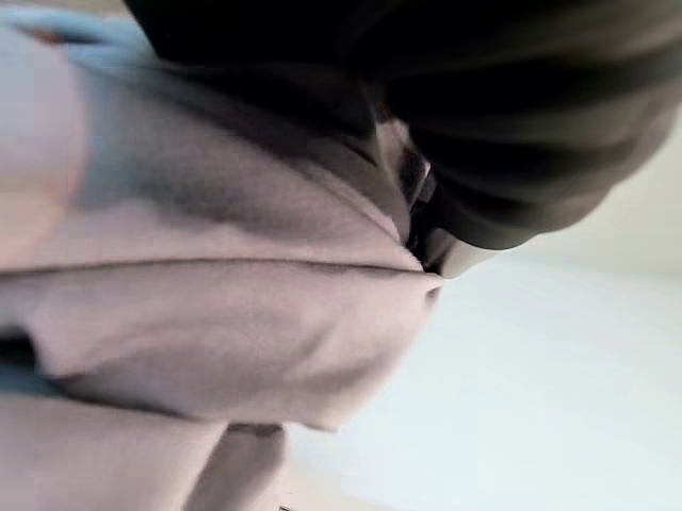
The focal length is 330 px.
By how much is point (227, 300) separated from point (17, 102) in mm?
49

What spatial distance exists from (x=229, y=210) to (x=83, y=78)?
3.5 cm

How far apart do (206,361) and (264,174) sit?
4.4cm

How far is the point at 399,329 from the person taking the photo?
0.086 m

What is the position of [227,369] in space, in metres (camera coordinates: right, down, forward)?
(-0.027, 0.022, 0.075)

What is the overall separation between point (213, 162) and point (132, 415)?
0.182 ft

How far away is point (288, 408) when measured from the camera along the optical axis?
7.9 cm

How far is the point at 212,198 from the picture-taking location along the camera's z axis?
7.2 centimetres

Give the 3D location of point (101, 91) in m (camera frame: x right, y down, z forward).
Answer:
(-0.047, -0.035, 0.064)

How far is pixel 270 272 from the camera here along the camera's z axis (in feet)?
0.248

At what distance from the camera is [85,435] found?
0.063 metres

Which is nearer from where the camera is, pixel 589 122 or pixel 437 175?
pixel 589 122

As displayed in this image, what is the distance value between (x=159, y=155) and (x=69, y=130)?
1.5cm

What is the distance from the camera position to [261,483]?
0.084 meters

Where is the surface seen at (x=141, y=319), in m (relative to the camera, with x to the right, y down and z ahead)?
(-0.041, 0.009, 0.067)

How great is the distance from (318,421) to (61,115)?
3.19 inches

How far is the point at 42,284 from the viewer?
0.061 metres

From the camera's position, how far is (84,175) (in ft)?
0.205

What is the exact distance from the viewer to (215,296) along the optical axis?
0.235 ft
